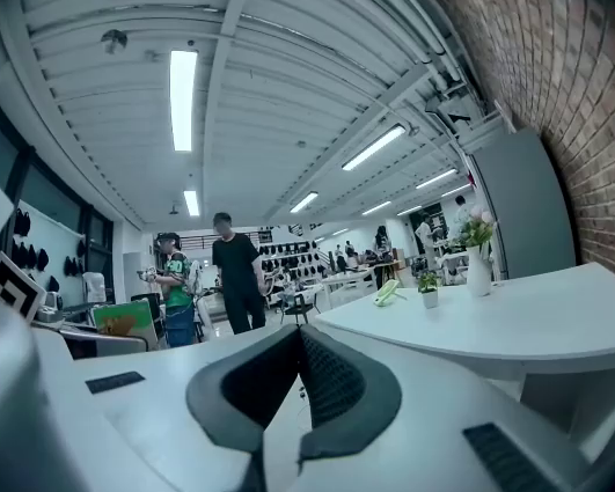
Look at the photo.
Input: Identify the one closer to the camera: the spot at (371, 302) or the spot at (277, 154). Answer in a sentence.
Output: The spot at (371, 302) is nearer.
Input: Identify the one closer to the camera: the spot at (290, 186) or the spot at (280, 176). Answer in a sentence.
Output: The spot at (280, 176) is nearer.
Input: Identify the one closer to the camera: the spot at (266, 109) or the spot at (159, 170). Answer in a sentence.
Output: The spot at (266, 109) is nearer.
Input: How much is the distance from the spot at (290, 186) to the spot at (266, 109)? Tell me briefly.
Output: Roughly 2.31 metres.
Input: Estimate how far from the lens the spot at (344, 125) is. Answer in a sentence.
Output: The spot at (344, 125) sits about 2.28 metres away.
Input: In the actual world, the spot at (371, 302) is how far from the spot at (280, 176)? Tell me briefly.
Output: About 3.19 metres.
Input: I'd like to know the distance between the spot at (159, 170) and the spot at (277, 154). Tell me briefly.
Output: Best guess: 2.03 metres.
